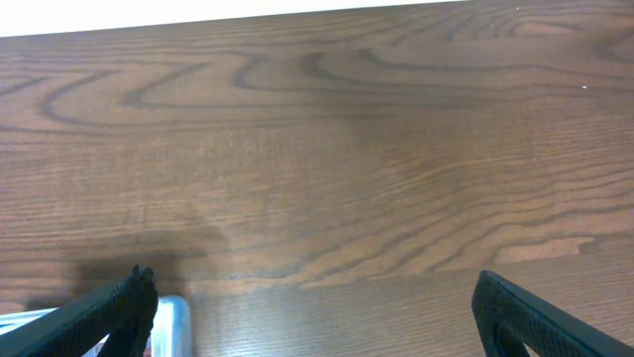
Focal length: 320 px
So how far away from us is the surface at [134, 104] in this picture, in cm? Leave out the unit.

39.8

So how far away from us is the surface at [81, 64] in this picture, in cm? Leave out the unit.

40.8

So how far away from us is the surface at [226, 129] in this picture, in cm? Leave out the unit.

39.3

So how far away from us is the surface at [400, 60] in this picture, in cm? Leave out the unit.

42.0

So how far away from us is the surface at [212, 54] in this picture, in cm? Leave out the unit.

41.5

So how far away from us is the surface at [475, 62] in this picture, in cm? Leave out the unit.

42.1

